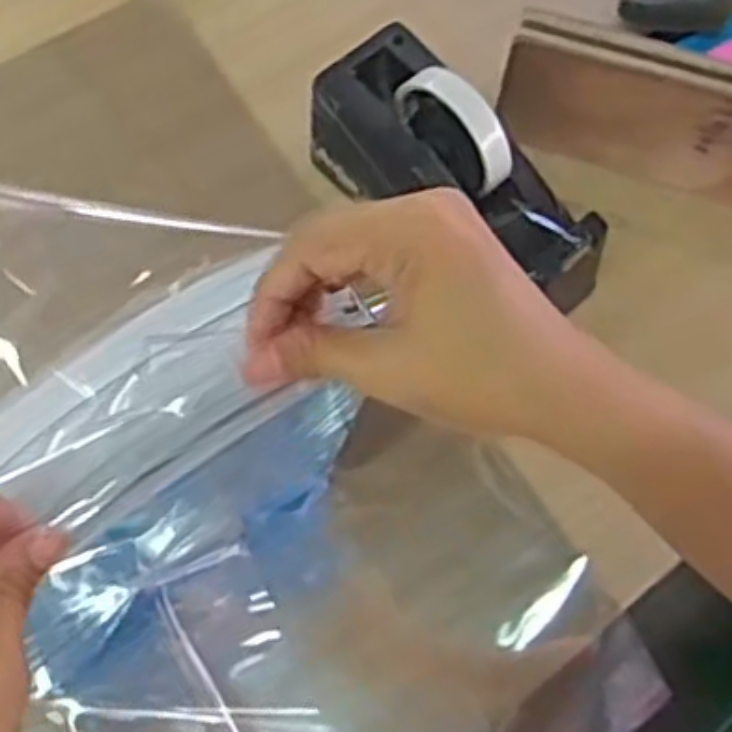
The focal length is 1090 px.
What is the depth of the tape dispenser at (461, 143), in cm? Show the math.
Opposite edges: (323, 68), (585, 300)
True size: about 21.8 cm
Apparent size = sqrt((585 - 323)^2 + (300 - 68)^2) = 350 px
Distance from the camera = focal length * true size / apparent size = 1090 * 21.8 / 350 = 67.9 cm
